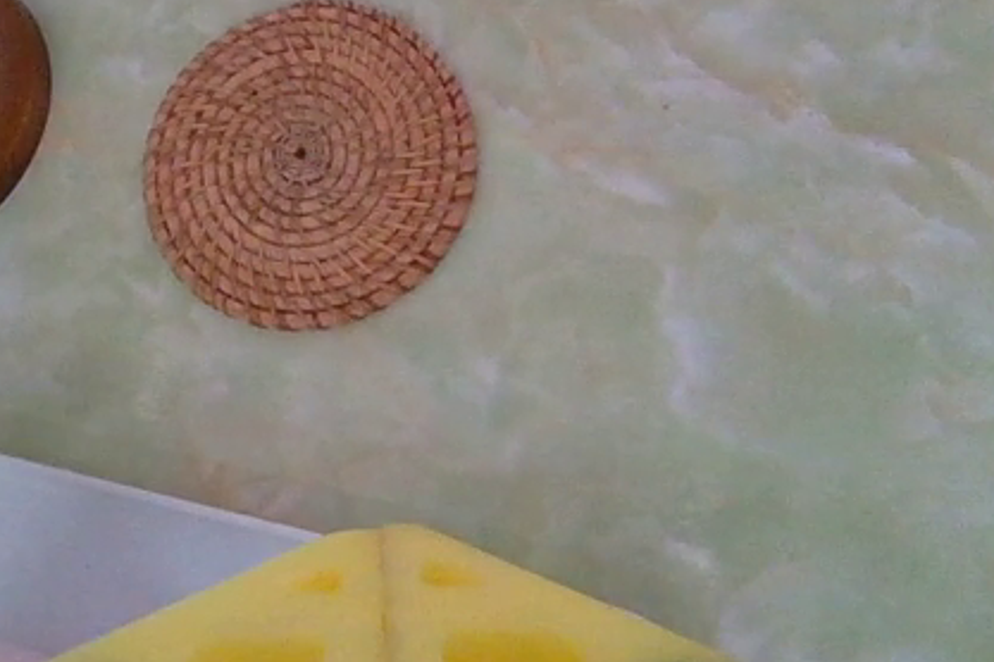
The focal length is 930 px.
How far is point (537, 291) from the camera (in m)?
0.271
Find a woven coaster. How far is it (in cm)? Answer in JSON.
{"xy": [313, 155], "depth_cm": 29.2}
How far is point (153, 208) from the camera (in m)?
0.300
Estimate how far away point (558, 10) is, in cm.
29.2
